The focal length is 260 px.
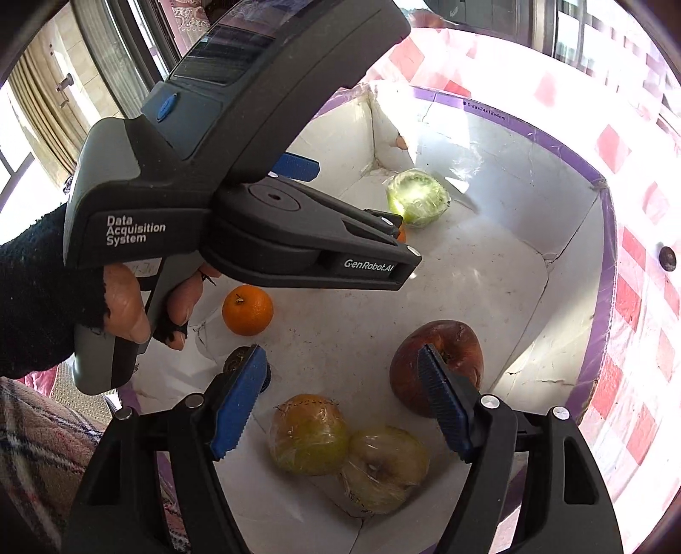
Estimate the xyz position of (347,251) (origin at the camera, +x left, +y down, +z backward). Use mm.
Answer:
(-2, -10, -82)

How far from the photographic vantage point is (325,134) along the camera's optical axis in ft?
0.728

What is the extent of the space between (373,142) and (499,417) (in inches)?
11.55

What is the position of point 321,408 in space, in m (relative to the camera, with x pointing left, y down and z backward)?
(0.014, 0.083, -0.162)

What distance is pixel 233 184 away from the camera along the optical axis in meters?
0.063

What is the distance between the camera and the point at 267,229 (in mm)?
61

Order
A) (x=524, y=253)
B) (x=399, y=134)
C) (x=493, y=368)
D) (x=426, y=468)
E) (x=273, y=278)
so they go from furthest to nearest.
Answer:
1. (x=399, y=134)
2. (x=524, y=253)
3. (x=493, y=368)
4. (x=426, y=468)
5. (x=273, y=278)

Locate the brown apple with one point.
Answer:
[447,356]

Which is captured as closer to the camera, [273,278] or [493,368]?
[273,278]

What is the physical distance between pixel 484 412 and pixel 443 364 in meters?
0.031

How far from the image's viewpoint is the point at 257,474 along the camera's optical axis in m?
0.164

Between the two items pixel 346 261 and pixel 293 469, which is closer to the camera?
pixel 346 261

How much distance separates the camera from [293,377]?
204 millimetres

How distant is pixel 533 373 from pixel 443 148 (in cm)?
21.7

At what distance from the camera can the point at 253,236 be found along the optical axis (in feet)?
0.202

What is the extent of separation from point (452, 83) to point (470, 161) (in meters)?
0.183

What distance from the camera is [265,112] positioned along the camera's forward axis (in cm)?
5.2

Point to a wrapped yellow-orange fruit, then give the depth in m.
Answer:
[308,434], 0.145 m

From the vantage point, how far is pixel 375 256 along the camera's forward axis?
3.65 inches
